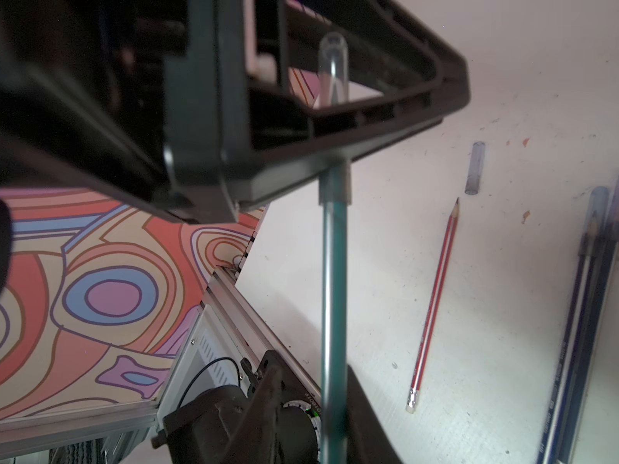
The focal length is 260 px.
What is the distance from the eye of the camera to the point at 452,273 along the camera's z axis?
237 mm

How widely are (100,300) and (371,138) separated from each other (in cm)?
49.6

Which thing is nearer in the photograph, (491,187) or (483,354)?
(483,354)

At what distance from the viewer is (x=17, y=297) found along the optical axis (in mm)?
344

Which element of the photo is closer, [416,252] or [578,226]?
[578,226]

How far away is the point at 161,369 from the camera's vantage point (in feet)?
1.662

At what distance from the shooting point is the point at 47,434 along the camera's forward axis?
393mm

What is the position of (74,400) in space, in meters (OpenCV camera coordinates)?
(-0.390, 0.261, 0.431)

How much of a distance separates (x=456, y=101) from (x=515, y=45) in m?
0.270

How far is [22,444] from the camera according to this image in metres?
0.379

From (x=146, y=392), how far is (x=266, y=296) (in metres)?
0.337

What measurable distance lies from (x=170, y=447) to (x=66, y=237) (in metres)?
0.315

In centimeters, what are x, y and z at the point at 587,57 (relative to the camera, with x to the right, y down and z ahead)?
(23.2, -13.6, 21.5)

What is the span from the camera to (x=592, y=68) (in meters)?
0.211

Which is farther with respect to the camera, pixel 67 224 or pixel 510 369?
pixel 67 224

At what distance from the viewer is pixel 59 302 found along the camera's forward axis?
0.374 meters

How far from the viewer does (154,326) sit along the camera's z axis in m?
0.468
